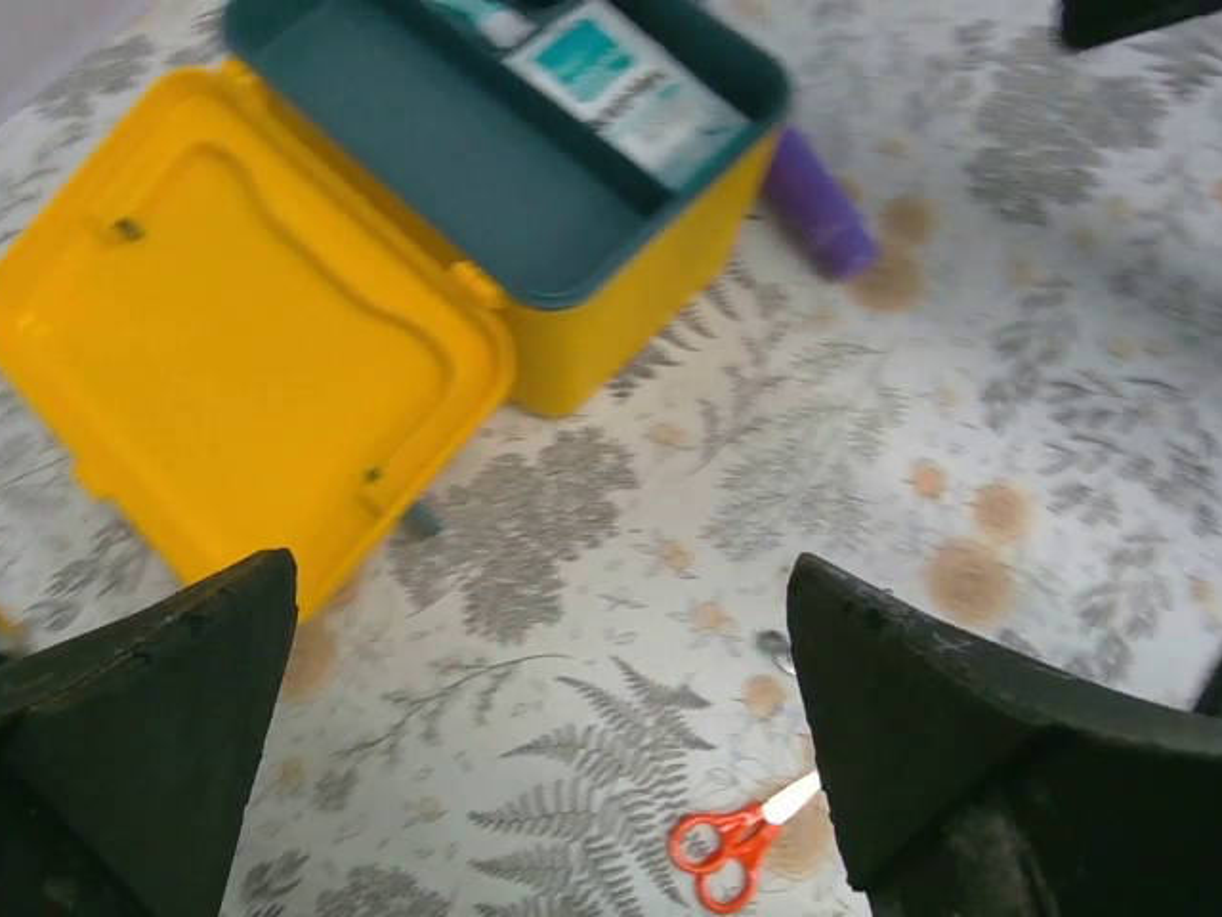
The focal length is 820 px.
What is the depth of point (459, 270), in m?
0.309
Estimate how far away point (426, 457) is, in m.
0.321
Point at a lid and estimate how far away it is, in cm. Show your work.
Pixel: (258, 362)
Edge pixels: (107, 496), (365, 198)
Size in pixels = √((365 − 107)² + (496 − 198)²) = 394 px
True size ≈ 16.2 cm
Depth = focal length × true size ÷ size in pixels = 820 × 16.2 ÷ 394 = 33.7 cm
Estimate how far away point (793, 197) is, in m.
0.442
